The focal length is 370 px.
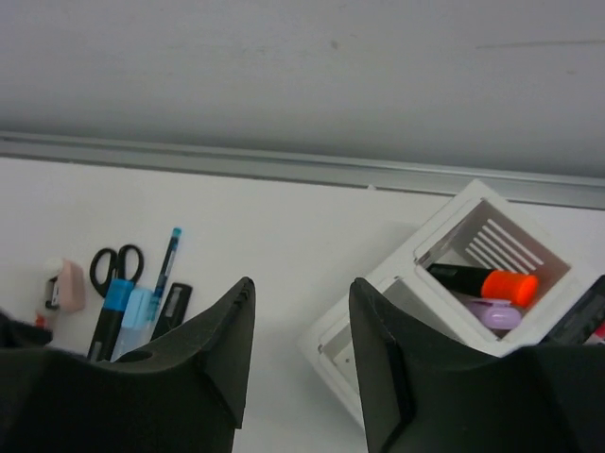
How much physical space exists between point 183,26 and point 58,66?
0.662ft

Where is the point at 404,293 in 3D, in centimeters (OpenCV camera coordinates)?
(7.1, 4.7, 27.3)

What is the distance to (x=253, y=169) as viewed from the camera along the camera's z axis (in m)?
0.491

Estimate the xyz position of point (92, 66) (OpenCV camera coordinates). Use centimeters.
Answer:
(-26.0, -19.7, 44.5)

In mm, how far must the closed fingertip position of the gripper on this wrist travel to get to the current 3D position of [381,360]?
66

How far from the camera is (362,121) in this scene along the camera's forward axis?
443 mm

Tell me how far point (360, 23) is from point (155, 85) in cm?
26.4

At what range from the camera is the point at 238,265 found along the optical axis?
41.9 centimetres

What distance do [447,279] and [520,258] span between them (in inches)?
2.46

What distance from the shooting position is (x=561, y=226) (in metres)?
0.393

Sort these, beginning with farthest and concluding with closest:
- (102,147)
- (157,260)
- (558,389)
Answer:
(102,147) → (157,260) → (558,389)

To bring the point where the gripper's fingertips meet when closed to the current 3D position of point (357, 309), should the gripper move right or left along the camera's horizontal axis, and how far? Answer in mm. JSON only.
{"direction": "right", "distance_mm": 19}

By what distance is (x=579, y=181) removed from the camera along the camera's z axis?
0.434 meters

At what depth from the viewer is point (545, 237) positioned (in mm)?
262

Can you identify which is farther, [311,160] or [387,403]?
[311,160]

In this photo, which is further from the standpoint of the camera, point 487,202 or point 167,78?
point 167,78

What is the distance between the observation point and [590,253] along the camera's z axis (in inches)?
14.88

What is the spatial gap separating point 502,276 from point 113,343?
378 mm

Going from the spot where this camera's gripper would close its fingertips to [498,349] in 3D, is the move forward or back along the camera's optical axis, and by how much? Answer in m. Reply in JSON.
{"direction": "forward", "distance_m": 0.088}

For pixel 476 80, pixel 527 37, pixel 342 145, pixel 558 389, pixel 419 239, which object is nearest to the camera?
pixel 558 389

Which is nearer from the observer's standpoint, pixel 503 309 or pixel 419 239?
pixel 503 309

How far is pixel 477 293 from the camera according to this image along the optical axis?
0.298 m

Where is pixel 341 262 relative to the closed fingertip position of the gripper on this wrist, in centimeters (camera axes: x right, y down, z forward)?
(4.0, 1.4, 25.8)

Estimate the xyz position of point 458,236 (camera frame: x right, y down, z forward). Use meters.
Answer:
(0.139, 0.007, 0.343)

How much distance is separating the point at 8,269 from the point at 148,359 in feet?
1.682

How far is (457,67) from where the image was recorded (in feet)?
1.166

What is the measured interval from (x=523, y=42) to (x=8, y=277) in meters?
0.611
